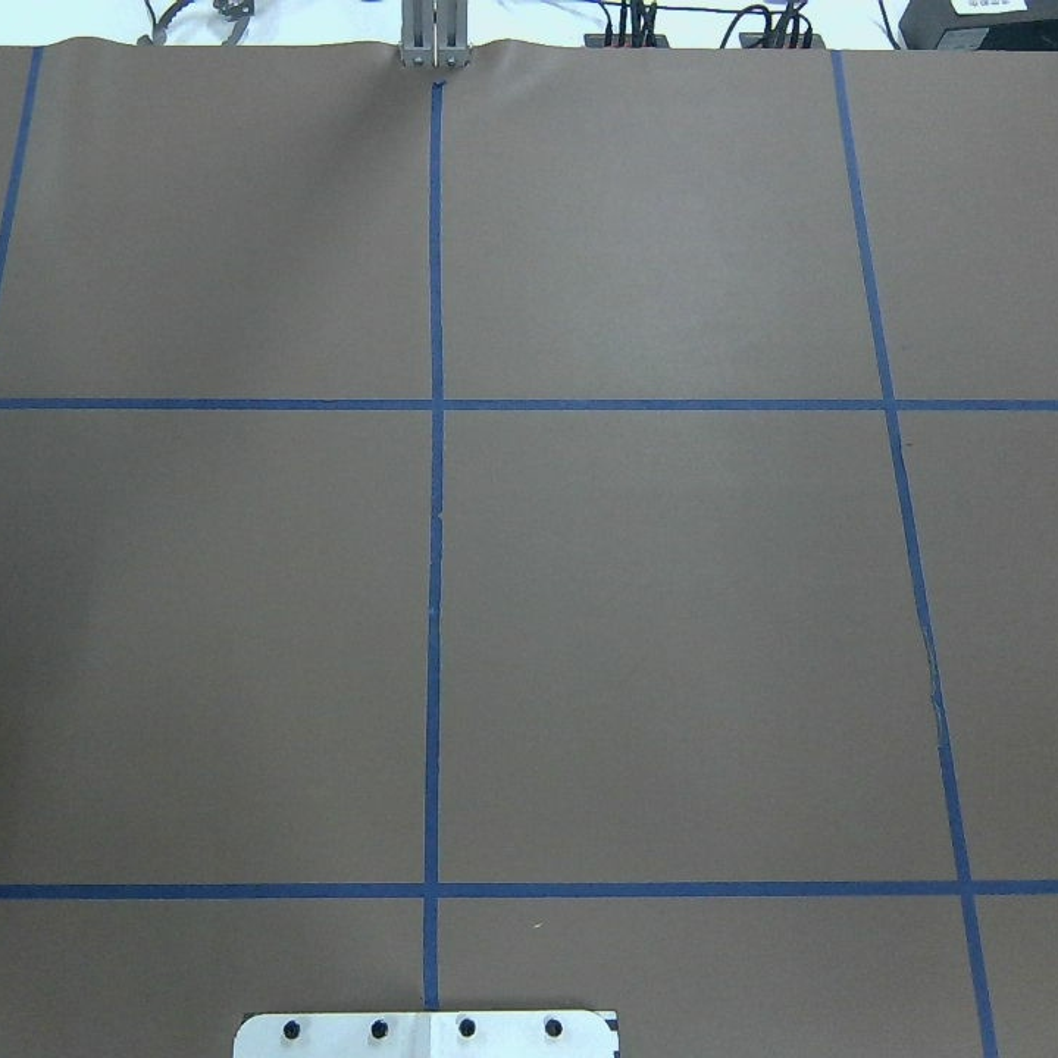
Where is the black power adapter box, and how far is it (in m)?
(927, 25), 1.142 m
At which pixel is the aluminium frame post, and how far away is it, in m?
(434, 34), 0.987 m
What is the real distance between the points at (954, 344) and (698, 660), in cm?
38.9
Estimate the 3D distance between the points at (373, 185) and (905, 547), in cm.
58.3
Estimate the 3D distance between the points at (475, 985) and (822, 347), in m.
0.615
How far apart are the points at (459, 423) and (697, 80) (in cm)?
45.0
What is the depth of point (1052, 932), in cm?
75.6
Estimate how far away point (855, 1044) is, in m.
0.726
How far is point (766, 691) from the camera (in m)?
0.817
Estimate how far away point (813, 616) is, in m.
0.835
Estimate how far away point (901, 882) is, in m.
0.765
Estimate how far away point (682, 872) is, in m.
0.766
